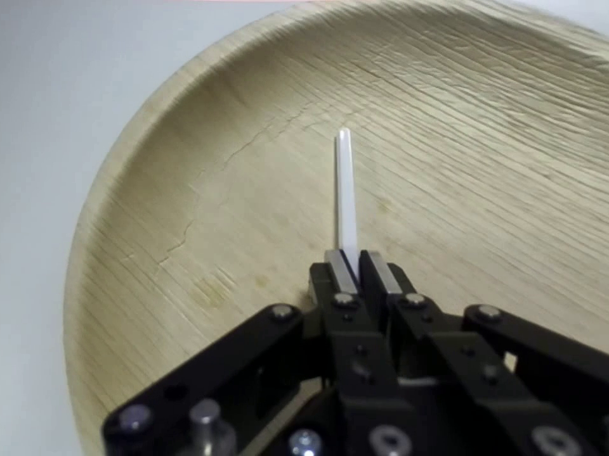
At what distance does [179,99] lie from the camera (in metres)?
0.17

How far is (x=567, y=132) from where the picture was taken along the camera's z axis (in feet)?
0.59

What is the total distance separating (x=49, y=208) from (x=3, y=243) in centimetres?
2.7

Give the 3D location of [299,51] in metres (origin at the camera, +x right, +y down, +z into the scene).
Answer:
(-0.002, -0.067, 0.176)

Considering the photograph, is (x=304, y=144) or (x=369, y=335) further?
(x=304, y=144)

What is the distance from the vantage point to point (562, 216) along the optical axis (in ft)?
0.59

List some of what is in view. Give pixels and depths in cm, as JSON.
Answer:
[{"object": "beige plate", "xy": [223, 215], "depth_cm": 18.5}]

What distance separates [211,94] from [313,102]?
0.04m

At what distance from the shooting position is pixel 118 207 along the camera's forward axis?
6.59 inches

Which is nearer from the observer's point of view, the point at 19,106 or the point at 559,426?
the point at 559,426

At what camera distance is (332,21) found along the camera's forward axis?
0.17 m

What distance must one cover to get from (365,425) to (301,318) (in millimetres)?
44

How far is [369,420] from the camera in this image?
80 mm

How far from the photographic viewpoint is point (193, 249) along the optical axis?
0.600 ft

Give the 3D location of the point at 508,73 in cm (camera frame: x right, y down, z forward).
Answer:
(7.7, -5.8, 18.1)

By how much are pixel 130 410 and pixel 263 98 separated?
128mm

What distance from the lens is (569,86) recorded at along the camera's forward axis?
177mm

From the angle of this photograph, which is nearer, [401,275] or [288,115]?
[401,275]
